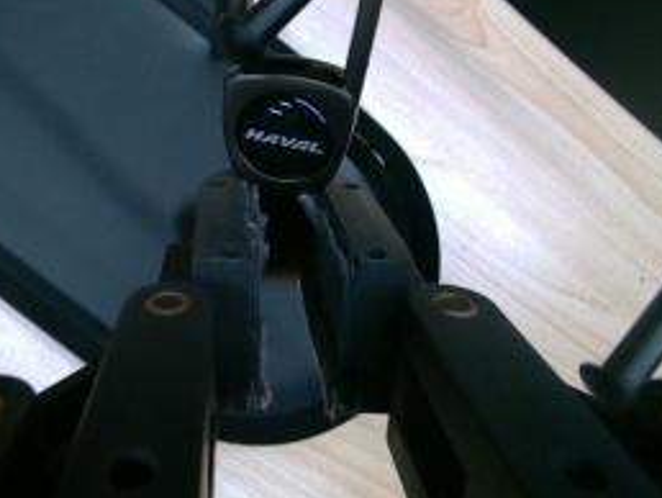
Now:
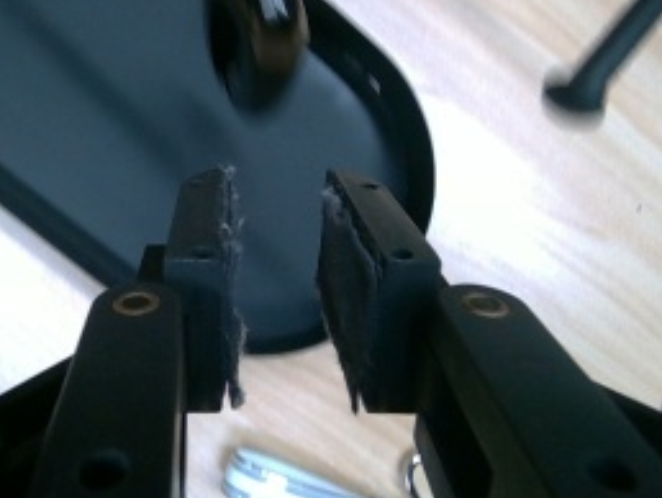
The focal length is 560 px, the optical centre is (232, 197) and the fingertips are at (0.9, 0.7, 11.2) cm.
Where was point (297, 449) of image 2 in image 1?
out of view
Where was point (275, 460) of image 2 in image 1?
out of view
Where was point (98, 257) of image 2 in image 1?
[95, 337]
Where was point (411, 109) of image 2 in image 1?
[411, 178]
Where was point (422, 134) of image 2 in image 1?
[423, 203]
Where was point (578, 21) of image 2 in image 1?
[585, 90]
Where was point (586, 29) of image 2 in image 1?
[593, 98]
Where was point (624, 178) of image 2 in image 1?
[628, 249]
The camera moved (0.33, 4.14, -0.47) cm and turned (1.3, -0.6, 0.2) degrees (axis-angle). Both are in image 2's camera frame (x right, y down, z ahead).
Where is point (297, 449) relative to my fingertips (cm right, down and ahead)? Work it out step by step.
Match in image 1: out of view, so can't triangulate
Depth ≈ 26.3 cm
Right of the camera = (x - centre x) × depth / focal length = (297 - 232) × 26.3 / 560 = 3.1 cm
Down from the camera = (y - centre y) × depth / focal length = (449 - 197) × 26.3 / 560 = 11.8 cm
Offset = (right, down, depth) - fingertips = (3.1, 11.8, 26.3) - (0.9, 0.7, 11.2) = (2.2, 11.1, 15.1) cm
Would the fingertips close on that exact spot? no
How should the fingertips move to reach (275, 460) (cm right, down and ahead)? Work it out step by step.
Match in image 1: out of view, so can't triangulate
Depth ≈ 26.2 cm
Right of the camera = (x - centre x) × depth / focal length = (275 - 232) × 26.2 / 560 = 2.0 cm
Down from the camera = (y - centre y) × depth / focal length = (460 - 197) × 26.2 / 560 = 12.3 cm
Offset = (right, down, depth) - fingertips = (2.0, 12.3, 26.2) - (0.9, 0.7, 11.2) = (1.1, 11.6, 15.0) cm
Would the fingertips close on that exact spot? no
